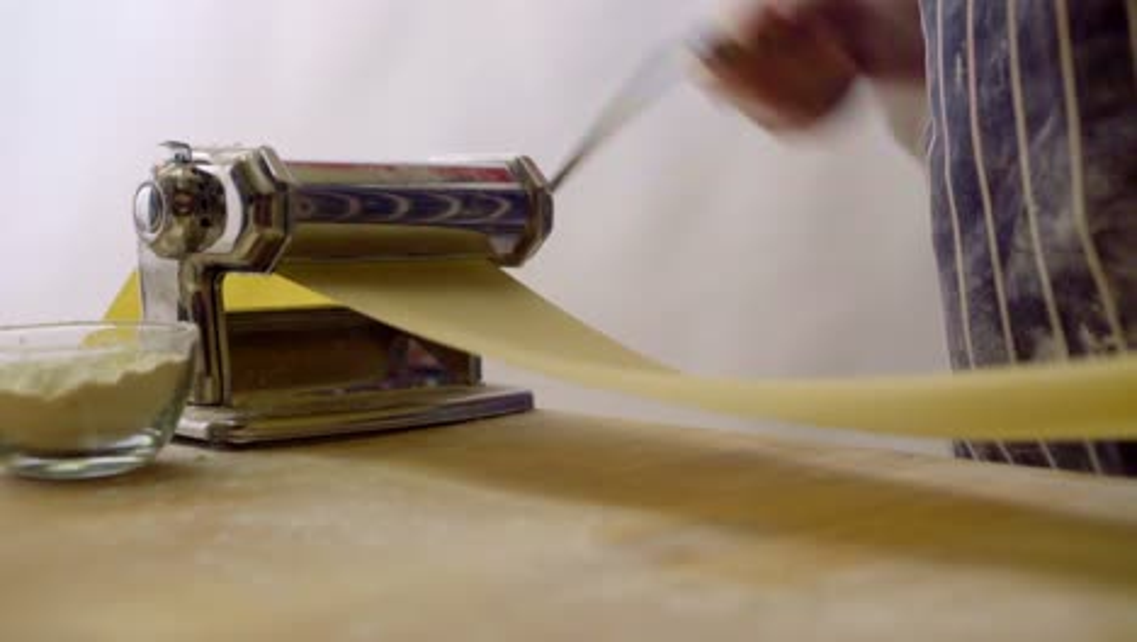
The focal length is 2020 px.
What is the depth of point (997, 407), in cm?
65.4
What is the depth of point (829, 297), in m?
1.217
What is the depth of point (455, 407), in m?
0.974
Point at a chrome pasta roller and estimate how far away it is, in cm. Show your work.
Pixel: (324, 227)
Edge pixels: (144, 300), (538, 246)
Span in pixels = √((538 − 144)² + (300 − 246)²) = 398 px
Real span ≈ 19.0 cm
Depth = focal length × real span / span in pixels = 2020 × 19.0 / 398 = 96.4 cm
